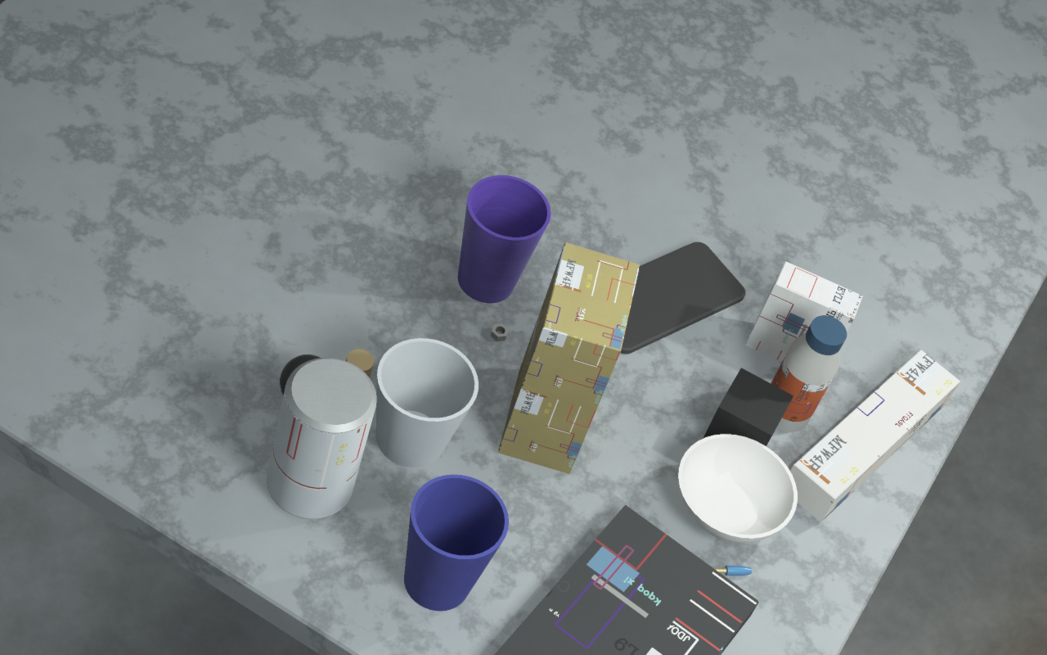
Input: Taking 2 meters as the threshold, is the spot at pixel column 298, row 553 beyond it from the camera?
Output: no
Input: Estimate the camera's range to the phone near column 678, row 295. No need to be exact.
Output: 1.7 meters
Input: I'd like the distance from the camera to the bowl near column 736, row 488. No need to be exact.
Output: 1.6 meters
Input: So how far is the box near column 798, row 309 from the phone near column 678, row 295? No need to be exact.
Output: 0.1 meters
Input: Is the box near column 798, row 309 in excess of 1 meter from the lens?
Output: yes
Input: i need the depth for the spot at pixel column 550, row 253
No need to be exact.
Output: 1.8 meters
